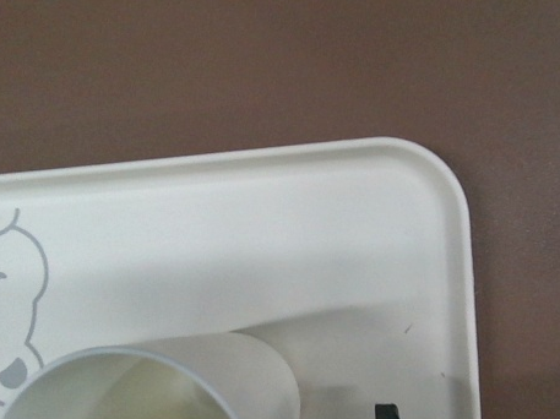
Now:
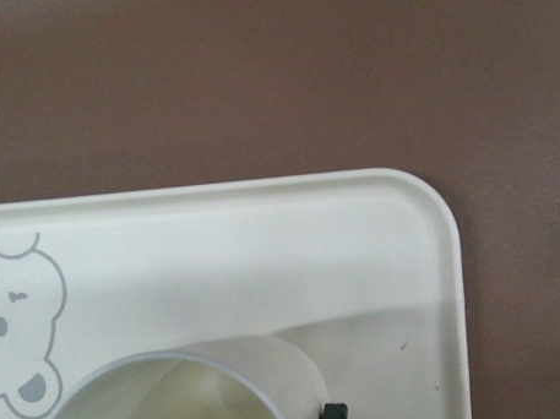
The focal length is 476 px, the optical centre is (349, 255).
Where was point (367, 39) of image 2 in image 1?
[370, 0]
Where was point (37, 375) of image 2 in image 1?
[17, 360]
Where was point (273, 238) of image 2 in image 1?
[269, 214]
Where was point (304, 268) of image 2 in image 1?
[302, 246]
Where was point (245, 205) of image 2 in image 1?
[239, 178]
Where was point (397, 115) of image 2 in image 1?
[402, 82]
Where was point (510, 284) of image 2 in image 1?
[522, 264]
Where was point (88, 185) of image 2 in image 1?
[71, 158]
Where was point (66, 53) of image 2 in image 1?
[46, 15]
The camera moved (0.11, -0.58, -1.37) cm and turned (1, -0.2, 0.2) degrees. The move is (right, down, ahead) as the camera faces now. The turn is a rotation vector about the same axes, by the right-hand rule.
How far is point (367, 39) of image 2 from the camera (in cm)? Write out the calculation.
In image 1: (370, 0)
Lens distortion: small
Without the rotation = (370, 0) rotated by (-1, 0.2, -0.2) degrees = (371, 10)
Shift in y = 10 - 39 = -29 px
Pixels from centre = 10 - 255 = -245 px
Depth = (focal length · move down - pixels from centre · move ahead) / shift = (476 · (-0.58) - (-245) · (-1.37)) / (-29) = (-276.08 - 335.65) / (-29) = -611.73 / (-29) = 21.1 cm
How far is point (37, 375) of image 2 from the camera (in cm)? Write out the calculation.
In image 1: (17, 360)
Lens distortion: small
Without the rotation = (17, 360) rotated by (-1, 0.2, -0.2) degrees = (19, 370)
Shift in x = 19 - 37 = -18 px
Pixels from centre = 19 - 349 = -330 px
Depth = (focal length · move right - pixels from centre · move ahead) / shift = (476 · 0.11 - (-330) · (-1.37)) / (-18) = (52.36 - 452.1) / (-18) = -399.74 / (-18) = 22.2 cm
